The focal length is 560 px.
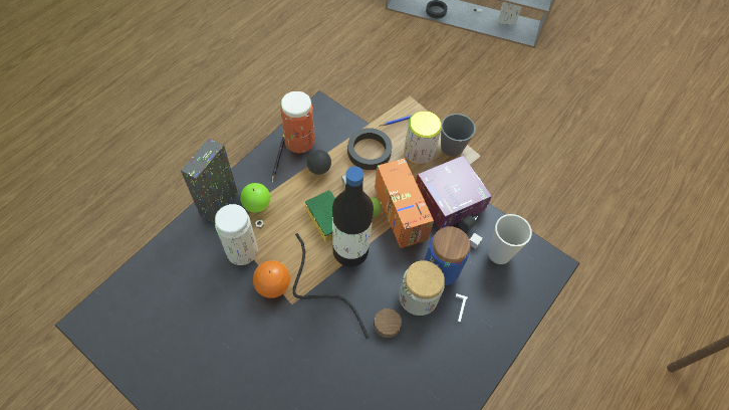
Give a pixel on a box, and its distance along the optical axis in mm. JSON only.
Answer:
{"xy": [403, 203], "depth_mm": 1165}

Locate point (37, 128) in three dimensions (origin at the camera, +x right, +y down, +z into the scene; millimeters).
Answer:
(-1396, -328, 2374)

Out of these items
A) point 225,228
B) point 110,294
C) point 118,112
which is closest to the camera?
point 225,228

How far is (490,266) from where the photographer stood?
1202 millimetres

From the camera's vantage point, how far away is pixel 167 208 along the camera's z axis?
2.210 m

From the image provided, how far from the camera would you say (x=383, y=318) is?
3.649 feet

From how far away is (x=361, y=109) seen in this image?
2.500 meters

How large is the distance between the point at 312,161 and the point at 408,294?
1.239ft

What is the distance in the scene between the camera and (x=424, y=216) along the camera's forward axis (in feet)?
3.779

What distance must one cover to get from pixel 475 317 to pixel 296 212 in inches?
17.28

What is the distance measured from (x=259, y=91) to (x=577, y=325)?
1.623 m

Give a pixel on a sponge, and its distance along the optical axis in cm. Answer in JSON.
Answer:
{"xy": [321, 213], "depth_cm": 120.8}

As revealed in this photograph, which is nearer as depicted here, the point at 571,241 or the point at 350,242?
the point at 350,242

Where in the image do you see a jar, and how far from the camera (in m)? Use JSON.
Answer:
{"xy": [422, 287], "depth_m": 1.060}

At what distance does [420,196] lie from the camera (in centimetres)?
117.5

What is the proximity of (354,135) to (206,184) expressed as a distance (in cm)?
38.2

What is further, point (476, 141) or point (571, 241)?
point (476, 141)

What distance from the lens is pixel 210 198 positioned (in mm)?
1156

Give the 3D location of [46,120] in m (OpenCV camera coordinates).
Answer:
(-1.370, -0.366, 2.396)

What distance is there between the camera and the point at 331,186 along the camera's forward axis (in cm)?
128.2
